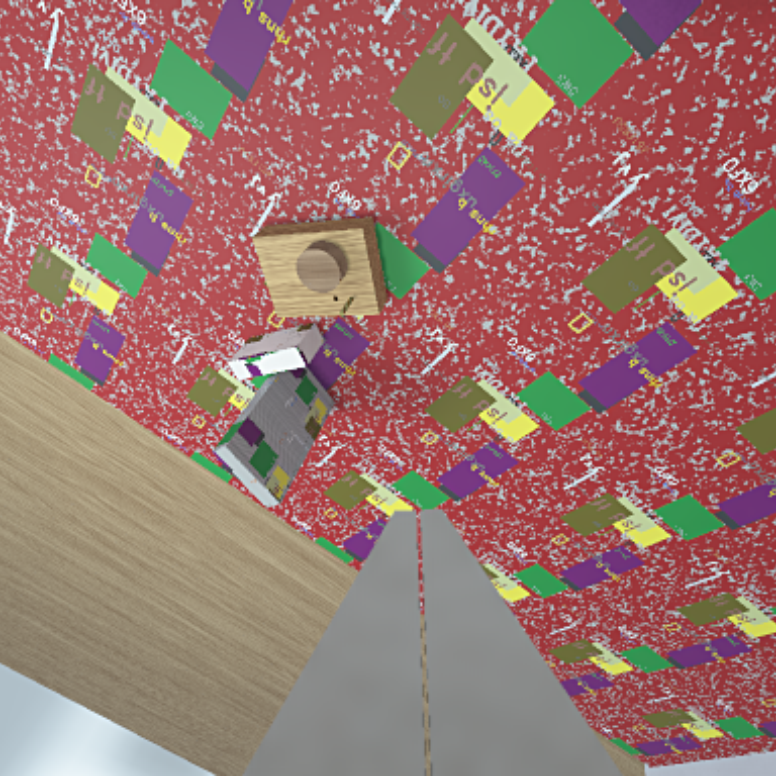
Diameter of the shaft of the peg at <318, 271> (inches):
1.6 inches
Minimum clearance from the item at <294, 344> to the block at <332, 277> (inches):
0.9 inches
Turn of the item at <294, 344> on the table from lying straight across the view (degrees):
22 degrees
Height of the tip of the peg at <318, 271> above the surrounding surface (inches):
0.8 inches
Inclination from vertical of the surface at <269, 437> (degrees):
0 degrees
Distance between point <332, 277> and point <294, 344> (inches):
3.8 inches
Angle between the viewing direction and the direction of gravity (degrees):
40 degrees
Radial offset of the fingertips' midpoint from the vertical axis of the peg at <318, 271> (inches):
7.5 inches
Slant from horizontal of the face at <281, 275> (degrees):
0 degrees
